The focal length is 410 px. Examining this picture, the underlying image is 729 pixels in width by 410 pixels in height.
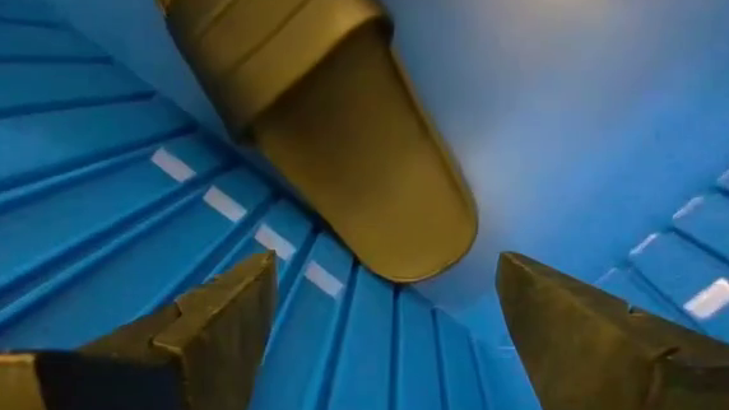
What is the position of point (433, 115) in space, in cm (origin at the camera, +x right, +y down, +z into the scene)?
(4.0, -5.2, 24.0)

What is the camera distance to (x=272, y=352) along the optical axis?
0.150m

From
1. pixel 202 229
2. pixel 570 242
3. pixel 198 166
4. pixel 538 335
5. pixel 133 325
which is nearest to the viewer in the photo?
pixel 133 325

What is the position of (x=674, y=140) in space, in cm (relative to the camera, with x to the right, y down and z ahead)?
(17.5, -3.6, 23.2)

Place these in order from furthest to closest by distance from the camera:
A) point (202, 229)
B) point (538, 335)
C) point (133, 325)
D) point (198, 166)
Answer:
point (198, 166)
point (202, 229)
point (538, 335)
point (133, 325)

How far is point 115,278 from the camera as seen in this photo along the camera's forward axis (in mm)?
134

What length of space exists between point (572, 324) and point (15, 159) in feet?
0.562

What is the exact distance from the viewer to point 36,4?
0.221 m

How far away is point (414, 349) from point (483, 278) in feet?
0.243

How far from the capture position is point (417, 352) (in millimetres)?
224

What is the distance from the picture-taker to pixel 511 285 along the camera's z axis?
0.098 metres

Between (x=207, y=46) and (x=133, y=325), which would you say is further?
(x=207, y=46)

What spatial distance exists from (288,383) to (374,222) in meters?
0.112

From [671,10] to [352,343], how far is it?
233 millimetres

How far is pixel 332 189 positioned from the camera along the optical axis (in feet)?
0.770

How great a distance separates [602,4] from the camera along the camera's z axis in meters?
0.214

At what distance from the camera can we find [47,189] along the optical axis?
0.449ft

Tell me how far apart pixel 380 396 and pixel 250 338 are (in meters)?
0.113

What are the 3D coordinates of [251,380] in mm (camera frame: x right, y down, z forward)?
(-24, 37, 88)

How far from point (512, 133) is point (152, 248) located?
0.195 metres

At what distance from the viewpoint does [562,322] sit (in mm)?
79

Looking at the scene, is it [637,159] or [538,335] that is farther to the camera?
[637,159]

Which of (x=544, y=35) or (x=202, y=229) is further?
(x=544, y=35)
